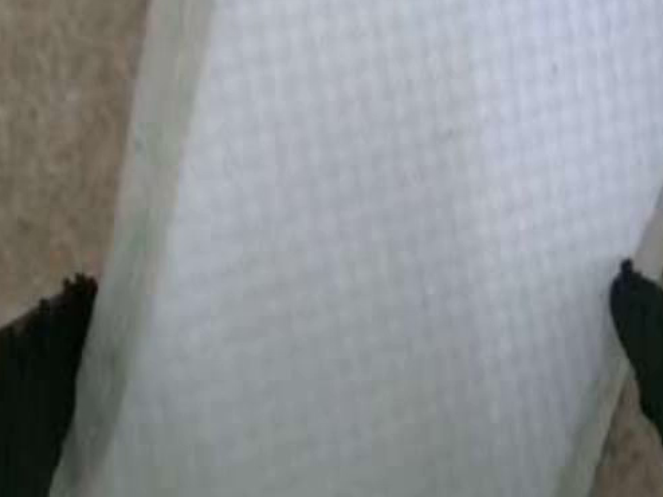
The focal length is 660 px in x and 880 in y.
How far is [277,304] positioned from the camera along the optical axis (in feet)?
0.388

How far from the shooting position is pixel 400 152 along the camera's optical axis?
0.402 ft

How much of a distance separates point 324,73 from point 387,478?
57 mm

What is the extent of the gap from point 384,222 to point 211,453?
0.147 feet

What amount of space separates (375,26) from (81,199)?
2.61 inches

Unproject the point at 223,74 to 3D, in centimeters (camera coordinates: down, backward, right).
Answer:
(-2.3, -11.6, -1.9)

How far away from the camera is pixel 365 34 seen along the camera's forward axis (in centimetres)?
12.1

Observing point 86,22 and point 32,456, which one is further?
point 86,22

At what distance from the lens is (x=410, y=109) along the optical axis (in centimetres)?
12.3

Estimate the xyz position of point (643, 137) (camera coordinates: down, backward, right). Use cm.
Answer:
(-1.6, -13.1, 6.1)

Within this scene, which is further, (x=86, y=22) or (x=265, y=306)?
(x=86, y=22)

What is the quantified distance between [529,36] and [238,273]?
64mm

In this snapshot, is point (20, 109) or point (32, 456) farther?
point (20, 109)

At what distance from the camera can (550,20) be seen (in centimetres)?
12.7

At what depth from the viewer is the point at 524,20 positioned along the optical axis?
0.414 ft

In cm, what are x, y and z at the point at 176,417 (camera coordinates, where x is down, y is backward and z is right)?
(2.3, -11.6, -2.8)

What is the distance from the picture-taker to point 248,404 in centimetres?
11.6

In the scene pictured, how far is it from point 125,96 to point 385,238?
0.061 meters

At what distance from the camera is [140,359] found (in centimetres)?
11.7

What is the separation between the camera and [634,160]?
131 millimetres
